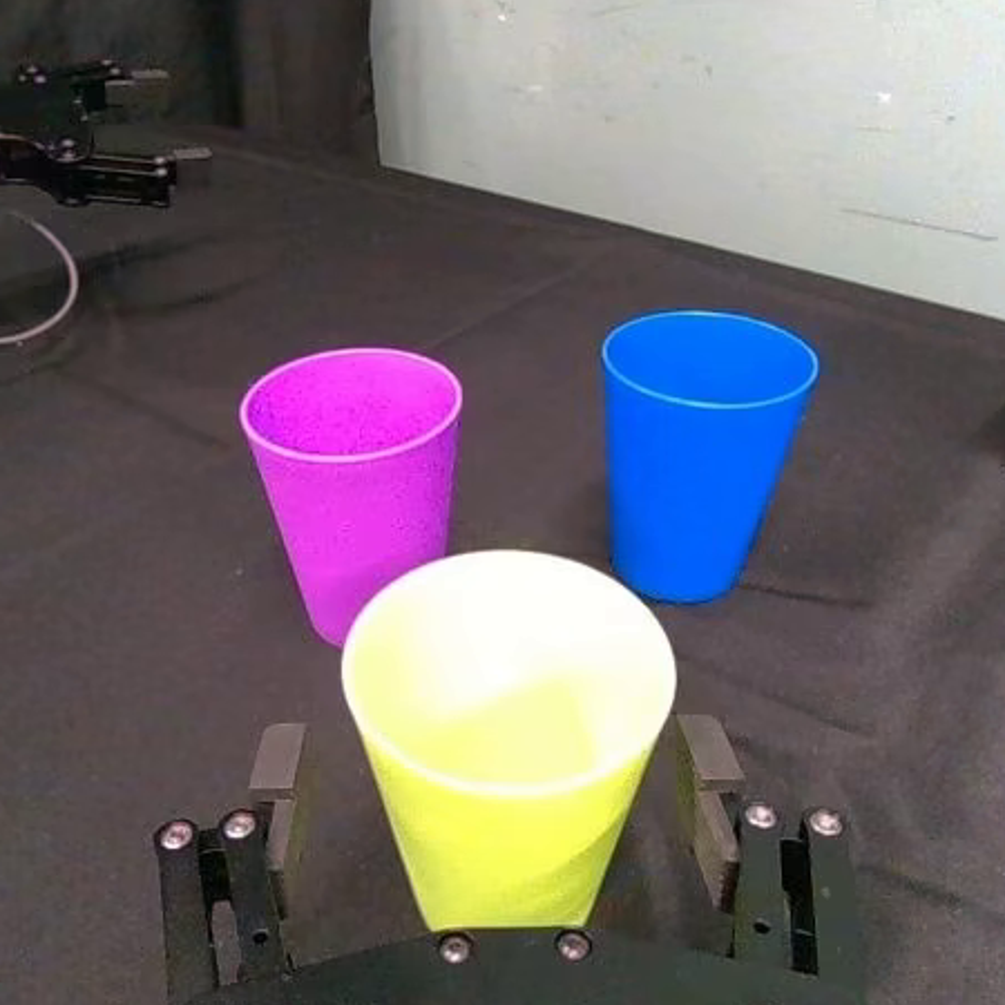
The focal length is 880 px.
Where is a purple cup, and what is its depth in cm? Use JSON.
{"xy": [349, 429], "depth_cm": 28.9}
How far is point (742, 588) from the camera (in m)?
0.30
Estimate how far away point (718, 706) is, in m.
0.26
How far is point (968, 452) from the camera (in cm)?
36.3
